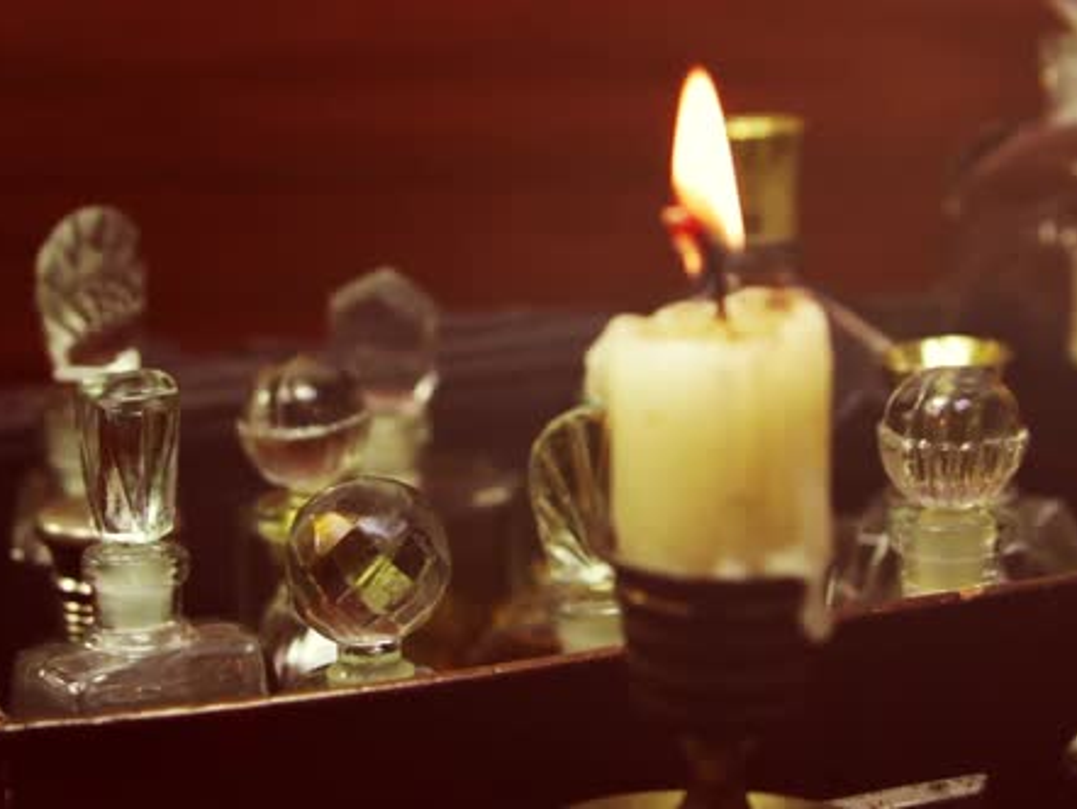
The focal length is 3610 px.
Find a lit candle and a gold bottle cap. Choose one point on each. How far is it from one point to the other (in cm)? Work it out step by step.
Lit candle: pixel (720, 403), depth: about 33.7 cm
Gold bottle cap: pixel (944, 354), depth: about 47.0 cm
Difference in the image plane: about 3.9 cm
Depth difference = 47.0 - 33.7 = 13.3 cm
Distance = sqrt(difference in the image plane^2 + depth difference^2) = sqrt(3.9^2 + 13.3^2) = 13.9 cm
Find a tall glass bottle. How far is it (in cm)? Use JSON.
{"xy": [135, 573], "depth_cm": 41.0}
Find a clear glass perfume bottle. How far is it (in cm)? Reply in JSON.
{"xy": [76, 354], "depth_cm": 48.4}
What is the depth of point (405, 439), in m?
0.49
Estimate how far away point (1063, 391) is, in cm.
54.7
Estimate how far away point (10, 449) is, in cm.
52.4
